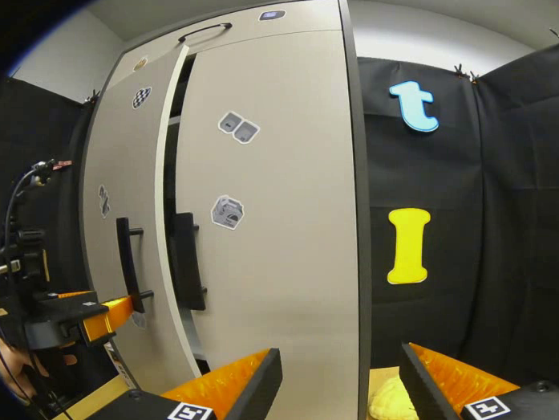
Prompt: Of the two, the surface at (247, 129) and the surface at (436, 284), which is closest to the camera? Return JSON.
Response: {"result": "surface at (247, 129)"}

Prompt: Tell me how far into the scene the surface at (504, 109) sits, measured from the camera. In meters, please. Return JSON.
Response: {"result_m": 0.693}

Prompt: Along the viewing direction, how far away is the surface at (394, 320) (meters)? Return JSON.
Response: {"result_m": 0.883}

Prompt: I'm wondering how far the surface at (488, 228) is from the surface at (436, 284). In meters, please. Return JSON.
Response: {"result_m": 0.358}

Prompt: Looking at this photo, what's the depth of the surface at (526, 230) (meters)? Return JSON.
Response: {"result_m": 0.601}

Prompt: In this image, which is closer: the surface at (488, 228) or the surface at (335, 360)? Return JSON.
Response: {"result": "surface at (335, 360)"}

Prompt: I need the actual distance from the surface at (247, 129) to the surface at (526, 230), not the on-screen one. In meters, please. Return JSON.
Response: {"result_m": 0.968}

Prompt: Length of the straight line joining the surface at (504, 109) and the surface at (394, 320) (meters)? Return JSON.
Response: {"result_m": 1.140}

